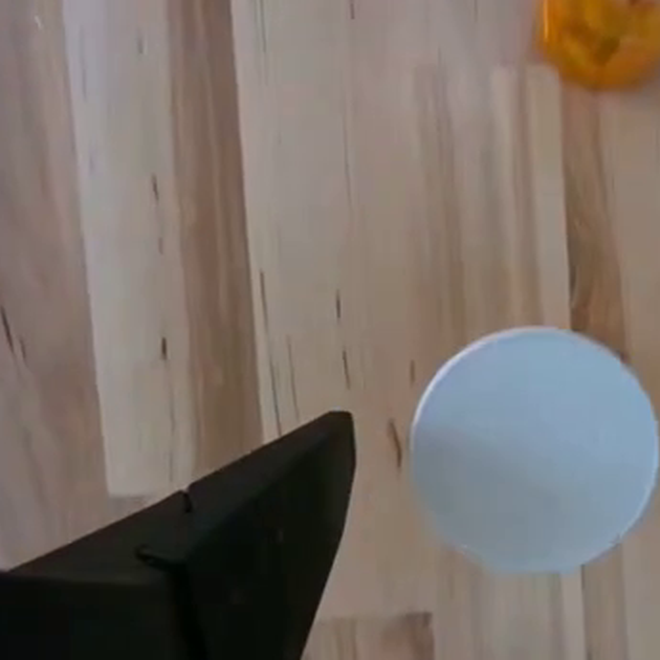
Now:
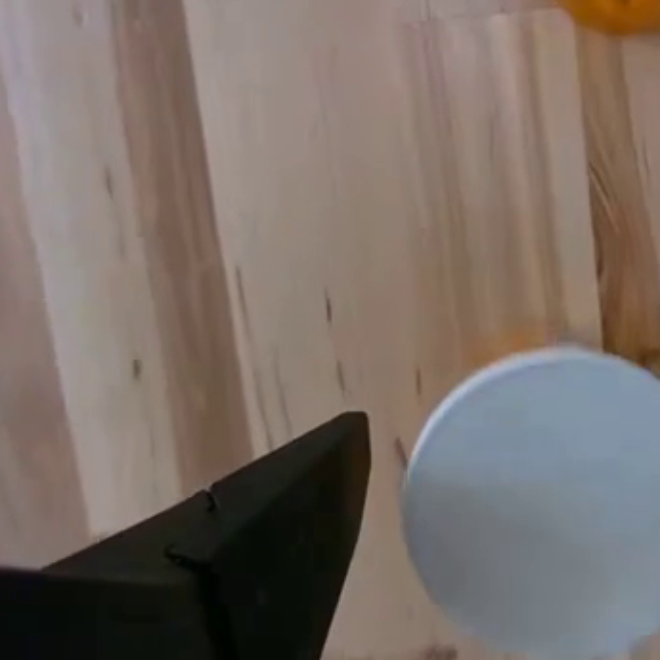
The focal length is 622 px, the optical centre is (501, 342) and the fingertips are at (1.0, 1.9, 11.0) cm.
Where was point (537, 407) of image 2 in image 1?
[521, 375]
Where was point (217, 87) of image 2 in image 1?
[257, 116]
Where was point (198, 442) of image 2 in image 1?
[214, 415]
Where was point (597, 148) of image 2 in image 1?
[574, 184]
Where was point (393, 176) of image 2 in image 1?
[401, 199]
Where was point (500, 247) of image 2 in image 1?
[489, 264]
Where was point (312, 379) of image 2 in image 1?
[319, 367]
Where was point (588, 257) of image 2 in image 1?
[563, 276]
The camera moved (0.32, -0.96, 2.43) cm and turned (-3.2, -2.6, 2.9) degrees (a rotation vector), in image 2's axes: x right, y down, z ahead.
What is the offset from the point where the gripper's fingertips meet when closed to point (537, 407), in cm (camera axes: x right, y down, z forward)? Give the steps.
Same point in image 1: (521, 375)
Lens distortion: small
Without the rotation = (521, 375) rotated by (3.2, 2.6, -2.9) degrees = (550, 339)
Shift in y = 339 − 407 = -68 px
Pixels from centre = 339 − 342 = -3 px
Depth = (focal length × move down − pixels from centre × move ahead) ÷ shift = (622 × (-0.96) − (-3) × 2.43) ÷ (-68) = (-597.12 − (-7.29)) ÷ (-68) = -589.83 ÷ (-68) = 8.7 cm
Right of the camera = (x − centre x) × depth ÷ focal length = (537 − 501) × 8.7 ÷ 622 = 0.5 cm
Down from the camera = (y − centre y) × depth ÷ focal length = (407 − 342) × 8.7 ÷ 622 = 0.9 cm
Offset = (right, down, depth) − fingertips = (0.5, 0.9, 8.7) − (1.0, 1.9, 11.0) = (-0.5, -1.0, -2.3) cm
Would the fingertips close on that exact spot? maybe
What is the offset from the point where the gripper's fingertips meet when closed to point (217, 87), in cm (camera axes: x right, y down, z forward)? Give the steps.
Same point in image 1: (257, 116)
Lens distortion: small
Without the rotation = (257, 116) rotated by (3.2, 2.6, -2.9) degrees = (272, 92)
Shift in x = 272 − 217 = 55 px
Pixels from centre = 272 − 501 = -229 px
Depth = (focal length × move right − pixels from centre × move ahead) ÷ shift = (622 × 0.32 − (-229) × 2.43) ÷ 55 = (199.04 − (-556.47)) ÷ 55 = 755.51 ÷ 55 = 13.7 cm
Right of the camera = (x − centre x) × depth ÷ focal length = (217 − 501) × 13.7 ÷ 622 = -6.3 cm
Down from the camera = (y − centre y) × depth ÷ focal length = (87 − 342) × 13.7 ÷ 622 = -5.6 cm
Offset = (right, down, depth) − fingertips = (-6.3, -5.6, 13.7) − (1.0, 1.9, 11.0) = (-7.3, -7.5, 2.7) cm
Would the fingertips close on that exact spot? no
